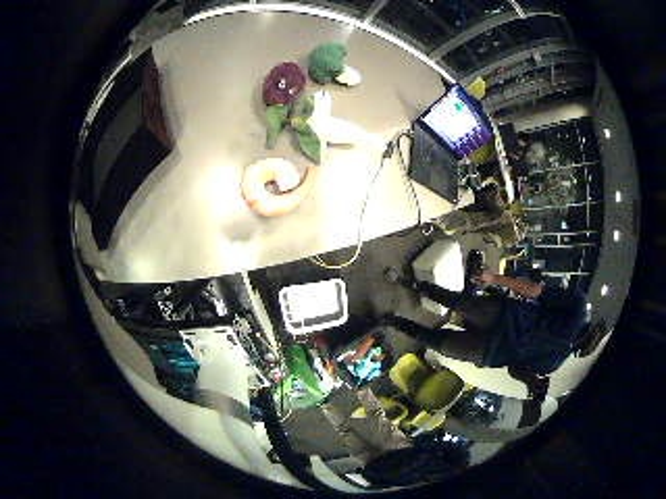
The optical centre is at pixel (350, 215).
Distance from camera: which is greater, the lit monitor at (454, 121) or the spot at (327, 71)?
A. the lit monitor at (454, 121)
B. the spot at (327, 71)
A

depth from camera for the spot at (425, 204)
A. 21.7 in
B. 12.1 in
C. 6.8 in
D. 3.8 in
A

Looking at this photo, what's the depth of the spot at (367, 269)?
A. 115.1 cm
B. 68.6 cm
A

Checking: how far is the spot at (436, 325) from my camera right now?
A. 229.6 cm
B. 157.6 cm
B

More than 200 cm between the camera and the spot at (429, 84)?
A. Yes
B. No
B

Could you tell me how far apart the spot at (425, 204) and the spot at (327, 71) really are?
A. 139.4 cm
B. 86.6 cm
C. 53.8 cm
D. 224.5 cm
C

